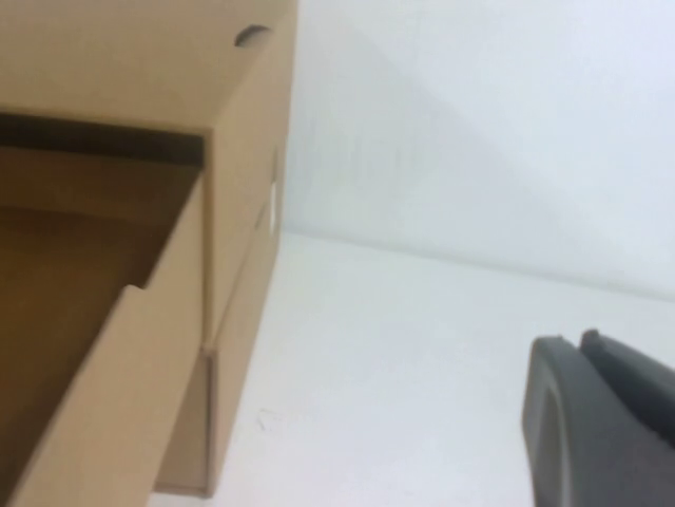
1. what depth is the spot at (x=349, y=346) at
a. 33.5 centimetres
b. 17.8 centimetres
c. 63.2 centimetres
c. 63.2 centimetres
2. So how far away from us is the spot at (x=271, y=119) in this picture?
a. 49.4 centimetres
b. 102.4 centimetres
a. 49.4 centimetres
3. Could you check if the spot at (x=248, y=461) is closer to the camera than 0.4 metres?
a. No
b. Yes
a. No
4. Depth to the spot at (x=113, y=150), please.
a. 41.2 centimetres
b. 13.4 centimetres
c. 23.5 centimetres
a. 41.2 centimetres
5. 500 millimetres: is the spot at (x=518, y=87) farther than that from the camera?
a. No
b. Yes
b. Yes
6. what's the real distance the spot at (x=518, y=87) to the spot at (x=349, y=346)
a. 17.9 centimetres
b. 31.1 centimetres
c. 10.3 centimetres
b. 31.1 centimetres
